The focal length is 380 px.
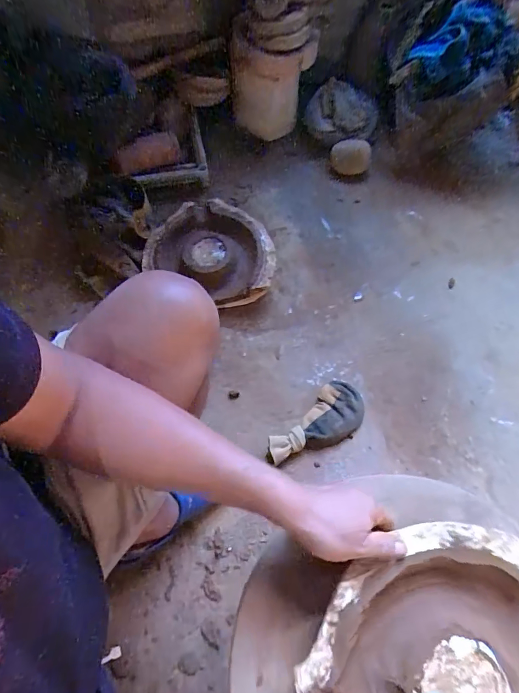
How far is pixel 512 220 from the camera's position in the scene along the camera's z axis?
0.963 metres

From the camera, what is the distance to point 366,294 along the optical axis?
921 mm

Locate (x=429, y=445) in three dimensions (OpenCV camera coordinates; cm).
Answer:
(34.2, 19.9, 77.2)

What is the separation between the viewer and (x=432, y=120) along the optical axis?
985 millimetres

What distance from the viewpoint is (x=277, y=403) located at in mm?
815

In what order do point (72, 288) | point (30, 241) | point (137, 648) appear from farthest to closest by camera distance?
point (72, 288), point (30, 241), point (137, 648)

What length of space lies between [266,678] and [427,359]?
653 mm

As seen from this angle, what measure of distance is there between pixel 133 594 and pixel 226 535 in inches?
7.37

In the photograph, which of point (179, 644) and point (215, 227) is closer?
point (179, 644)

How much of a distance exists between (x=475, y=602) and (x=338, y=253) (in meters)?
0.759

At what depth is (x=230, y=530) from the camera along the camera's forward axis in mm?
720

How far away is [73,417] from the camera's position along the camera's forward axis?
0.312 m

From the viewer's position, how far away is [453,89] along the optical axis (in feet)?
3.021

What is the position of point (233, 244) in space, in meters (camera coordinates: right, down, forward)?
(-0.058, -0.234, 0.877)

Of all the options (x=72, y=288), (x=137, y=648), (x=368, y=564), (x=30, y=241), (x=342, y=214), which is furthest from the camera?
(x=342, y=214)

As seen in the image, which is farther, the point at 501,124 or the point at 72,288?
the point at 501,124

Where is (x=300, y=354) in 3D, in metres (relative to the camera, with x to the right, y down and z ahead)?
(0.093, 0.018, 0.860)

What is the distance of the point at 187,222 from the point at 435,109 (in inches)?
26.94

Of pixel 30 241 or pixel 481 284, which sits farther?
pixel 481 284

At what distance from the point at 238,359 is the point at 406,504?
472 mm

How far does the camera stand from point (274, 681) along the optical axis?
40.6cm

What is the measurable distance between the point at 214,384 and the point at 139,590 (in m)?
0.398

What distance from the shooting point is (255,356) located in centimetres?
86.1
